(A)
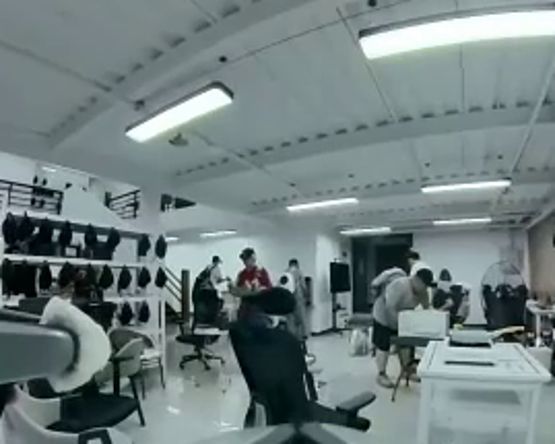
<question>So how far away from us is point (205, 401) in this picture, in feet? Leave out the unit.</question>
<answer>9.1</answer>
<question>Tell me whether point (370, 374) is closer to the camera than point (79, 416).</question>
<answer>no</answer>
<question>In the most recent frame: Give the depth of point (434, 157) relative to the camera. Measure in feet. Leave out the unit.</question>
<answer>13.3</answer>
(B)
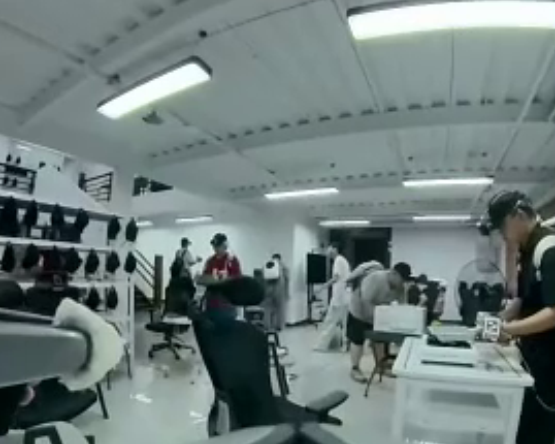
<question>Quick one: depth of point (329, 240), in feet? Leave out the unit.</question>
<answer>17.1</answer>
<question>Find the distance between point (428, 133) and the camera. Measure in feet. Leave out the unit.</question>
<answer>11.4</answer>
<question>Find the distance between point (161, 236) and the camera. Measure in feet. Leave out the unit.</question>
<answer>18.0</answer>
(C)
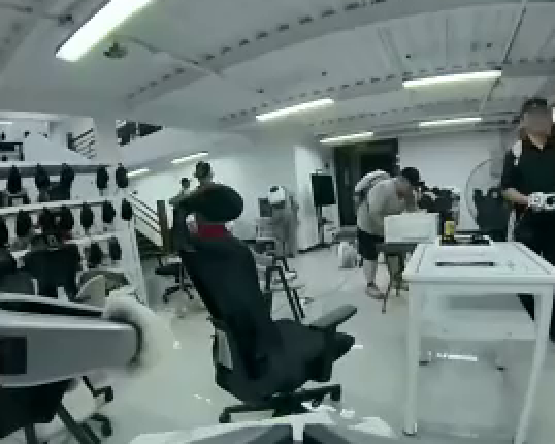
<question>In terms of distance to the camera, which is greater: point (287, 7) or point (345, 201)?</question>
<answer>point (345, 201)</answer>
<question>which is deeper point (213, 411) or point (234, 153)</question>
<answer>point (234, 153)</answer>
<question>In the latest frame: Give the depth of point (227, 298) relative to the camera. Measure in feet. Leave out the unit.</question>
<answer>3.6</answer>
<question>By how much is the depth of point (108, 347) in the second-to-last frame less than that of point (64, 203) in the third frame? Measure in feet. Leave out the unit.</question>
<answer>9.4</answer>
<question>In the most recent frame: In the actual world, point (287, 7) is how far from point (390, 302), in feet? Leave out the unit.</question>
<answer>10.0</answer>
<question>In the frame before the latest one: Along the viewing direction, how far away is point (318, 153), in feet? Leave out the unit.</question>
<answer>14.6</answer>
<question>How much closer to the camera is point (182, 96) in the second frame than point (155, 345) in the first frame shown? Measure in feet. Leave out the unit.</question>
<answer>1.9</answer>
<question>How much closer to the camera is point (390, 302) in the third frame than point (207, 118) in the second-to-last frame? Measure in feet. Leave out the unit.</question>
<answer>1.9</answer>
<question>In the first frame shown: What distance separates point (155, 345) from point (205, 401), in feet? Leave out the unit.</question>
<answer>4.0</answer>
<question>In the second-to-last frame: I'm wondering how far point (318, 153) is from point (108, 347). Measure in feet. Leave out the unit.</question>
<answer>14.6</answer>
